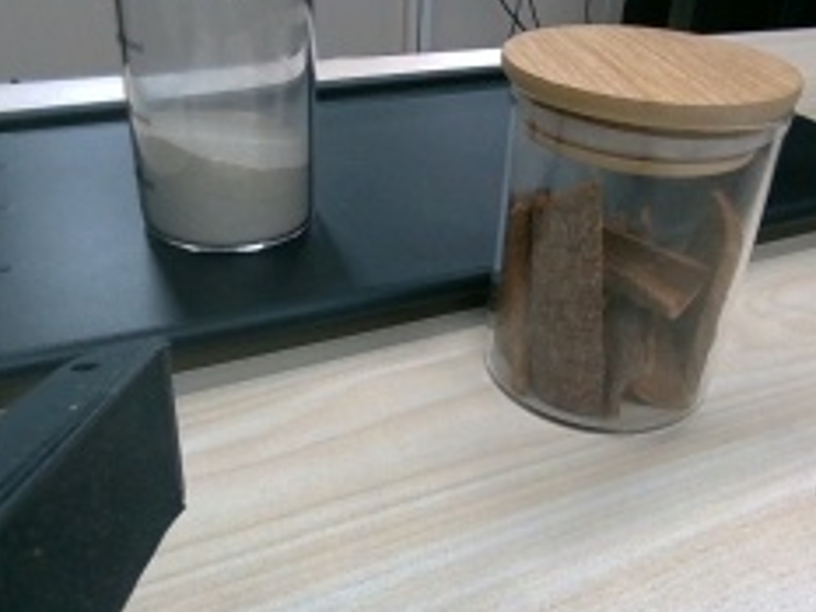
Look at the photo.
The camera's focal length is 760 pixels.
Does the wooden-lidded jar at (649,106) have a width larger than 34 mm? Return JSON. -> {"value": true}
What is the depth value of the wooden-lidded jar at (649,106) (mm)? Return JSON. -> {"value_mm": 149}
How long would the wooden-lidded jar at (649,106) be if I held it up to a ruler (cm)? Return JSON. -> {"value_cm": 10.2}
